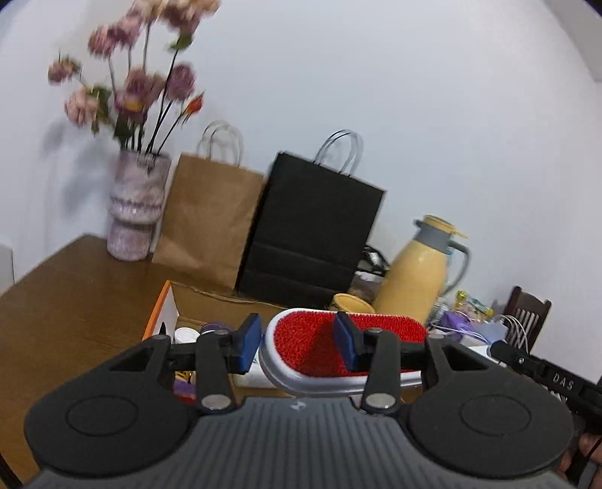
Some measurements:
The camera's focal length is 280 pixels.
### How far into the scene is the brown paper bag at [211, 222], counting from the camera?
59.8 cm

### Estimate the camera's range to the black paper bag at [309, 233].
60.8 cm

### Tell me whether the open cardboard box at [211, 301] is closer to the camera than the point at [354, 249]. Reply YES or NO.
YES

### Between the point at [328, 90] and the point at [59, 255], what's closest to the camera?
The point at [59, 255]

### I wonder if the point at [118, 164] is further away from the camera than the point at [351, 157]. Reply YES or NO.
NO

### the depth at the point at [450, 334]?
62.3 cm

